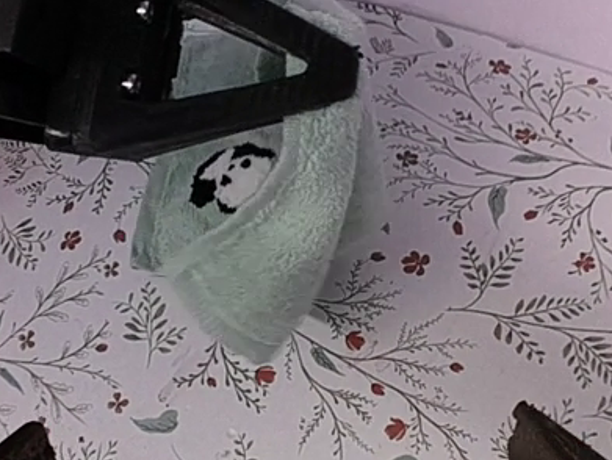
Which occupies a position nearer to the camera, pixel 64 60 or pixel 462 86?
pixel 64 60

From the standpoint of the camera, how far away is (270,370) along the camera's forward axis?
0.29 m

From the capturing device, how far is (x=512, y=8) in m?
0.39

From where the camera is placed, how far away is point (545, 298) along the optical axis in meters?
0.29

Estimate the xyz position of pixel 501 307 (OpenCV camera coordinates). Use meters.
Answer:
(0.113, 0.046, 0.293)

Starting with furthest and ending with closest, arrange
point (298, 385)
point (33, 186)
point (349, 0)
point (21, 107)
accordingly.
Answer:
point (349, 0)
point (33, 186)
point (298, 385)
point (21, 107)

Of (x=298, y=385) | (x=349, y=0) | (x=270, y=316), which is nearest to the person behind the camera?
(x=270, y=316)

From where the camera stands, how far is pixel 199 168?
188mm

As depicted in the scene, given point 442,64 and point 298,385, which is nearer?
point 298,385

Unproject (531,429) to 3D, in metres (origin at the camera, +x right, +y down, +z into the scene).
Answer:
(0.043, 0.039, 0.092)

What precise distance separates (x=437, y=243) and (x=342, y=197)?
17.7 cm

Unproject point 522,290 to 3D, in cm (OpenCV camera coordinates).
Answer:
(12.7, 3.7, 29.7)

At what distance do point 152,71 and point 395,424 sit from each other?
21.3cm

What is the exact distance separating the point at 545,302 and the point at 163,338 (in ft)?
0.74

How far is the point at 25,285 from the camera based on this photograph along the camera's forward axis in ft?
1.11

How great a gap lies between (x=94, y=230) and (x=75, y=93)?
9.72 inches

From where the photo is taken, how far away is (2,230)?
0.37 m

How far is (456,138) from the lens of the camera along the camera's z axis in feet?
1.20

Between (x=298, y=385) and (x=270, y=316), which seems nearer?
(x=270, y=316)

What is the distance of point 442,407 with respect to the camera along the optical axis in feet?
0.88

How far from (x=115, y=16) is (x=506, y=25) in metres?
0.38

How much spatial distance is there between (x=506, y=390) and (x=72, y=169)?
1.134 feet

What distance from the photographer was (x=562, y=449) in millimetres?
80
